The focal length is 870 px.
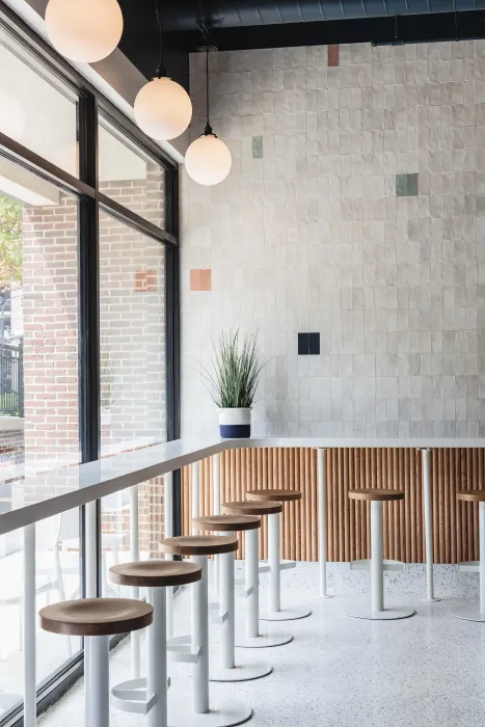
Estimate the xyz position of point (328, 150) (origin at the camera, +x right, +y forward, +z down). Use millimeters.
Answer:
(568, 5766, -1407)

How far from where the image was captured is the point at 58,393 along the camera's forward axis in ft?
12.8

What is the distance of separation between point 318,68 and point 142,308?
202 cm

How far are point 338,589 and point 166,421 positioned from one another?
1.56m

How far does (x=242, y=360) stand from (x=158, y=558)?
4.52 feet

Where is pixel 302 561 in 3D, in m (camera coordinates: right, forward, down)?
(0.39, 5.71, 1.29)

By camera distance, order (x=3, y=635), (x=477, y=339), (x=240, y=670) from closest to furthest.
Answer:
1. (x=3, y=635)
2. (x=240, y=670)
3. (x=477, y=339)

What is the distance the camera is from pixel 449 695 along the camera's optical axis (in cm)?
374

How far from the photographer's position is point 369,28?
225 inches

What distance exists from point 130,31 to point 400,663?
348 cm

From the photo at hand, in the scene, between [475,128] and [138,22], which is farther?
[475,128]

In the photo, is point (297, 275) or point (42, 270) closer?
point (42, 270)

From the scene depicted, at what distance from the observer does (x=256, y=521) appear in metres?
3.97

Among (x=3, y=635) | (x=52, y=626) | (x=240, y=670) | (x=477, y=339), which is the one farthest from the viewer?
(x=477, y=339)

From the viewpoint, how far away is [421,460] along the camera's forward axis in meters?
5.59

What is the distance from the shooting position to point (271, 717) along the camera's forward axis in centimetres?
350

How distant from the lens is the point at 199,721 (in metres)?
3.42

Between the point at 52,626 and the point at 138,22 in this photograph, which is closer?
the point at 52,626

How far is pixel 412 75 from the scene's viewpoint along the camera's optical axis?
223 inches

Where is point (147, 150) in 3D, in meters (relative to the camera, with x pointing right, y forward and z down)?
(-0.58, 5.38, -1.31)

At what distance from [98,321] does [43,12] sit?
1.49 meters

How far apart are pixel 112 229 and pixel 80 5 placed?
2.01 meters

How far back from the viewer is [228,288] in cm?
591
